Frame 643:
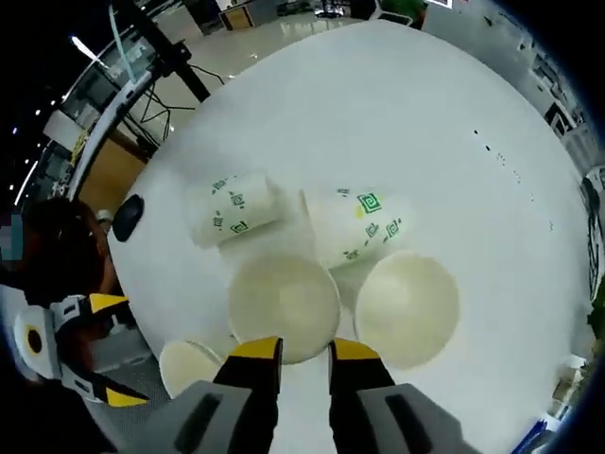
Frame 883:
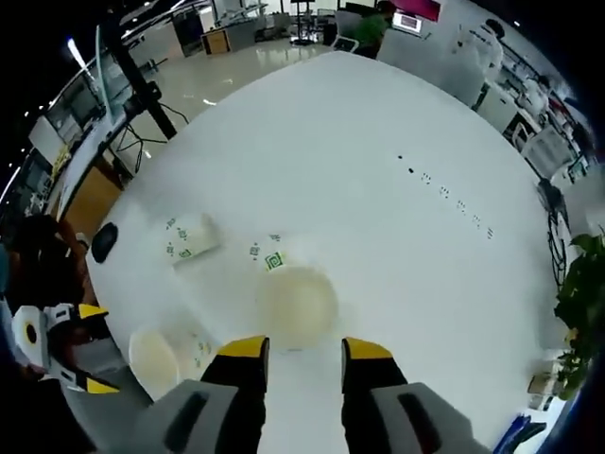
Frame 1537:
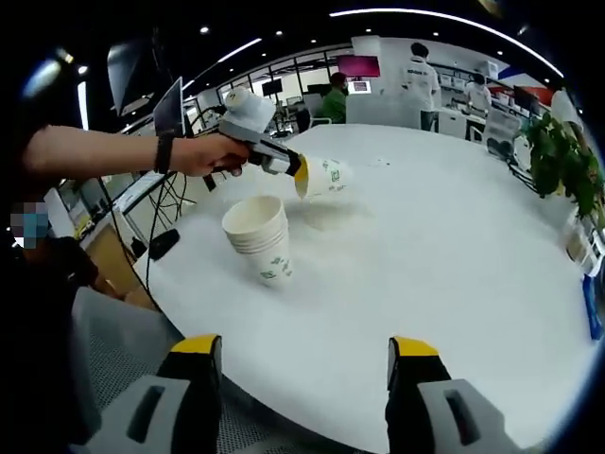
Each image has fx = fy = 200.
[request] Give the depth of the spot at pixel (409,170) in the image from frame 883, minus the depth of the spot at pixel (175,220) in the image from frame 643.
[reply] 54 millimetres
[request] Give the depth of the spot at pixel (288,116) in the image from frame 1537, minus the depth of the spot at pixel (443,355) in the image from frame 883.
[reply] 3417 millimetres
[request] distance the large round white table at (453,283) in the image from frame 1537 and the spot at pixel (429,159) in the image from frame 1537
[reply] ~481 millimetres
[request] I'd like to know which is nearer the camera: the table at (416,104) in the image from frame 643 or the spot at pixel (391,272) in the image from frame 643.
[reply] the spot at pixel (391,272) in the image from frame 643
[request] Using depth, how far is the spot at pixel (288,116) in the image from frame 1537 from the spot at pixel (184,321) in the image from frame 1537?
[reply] ~4374 millimetres
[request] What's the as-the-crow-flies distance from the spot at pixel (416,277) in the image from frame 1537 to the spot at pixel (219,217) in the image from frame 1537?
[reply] ~434 millimetres
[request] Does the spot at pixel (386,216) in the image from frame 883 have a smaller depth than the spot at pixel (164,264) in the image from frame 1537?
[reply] yep
